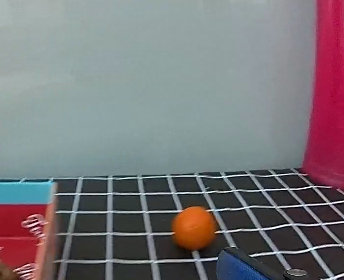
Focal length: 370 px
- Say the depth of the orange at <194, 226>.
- 31.7 cm.
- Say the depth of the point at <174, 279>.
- 28.1 cm.
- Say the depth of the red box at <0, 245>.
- 29.7 cm.
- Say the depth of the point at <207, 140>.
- 53.2 cm.
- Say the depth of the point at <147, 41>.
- 48.4 cm.
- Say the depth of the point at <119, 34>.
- 47.5 cm.
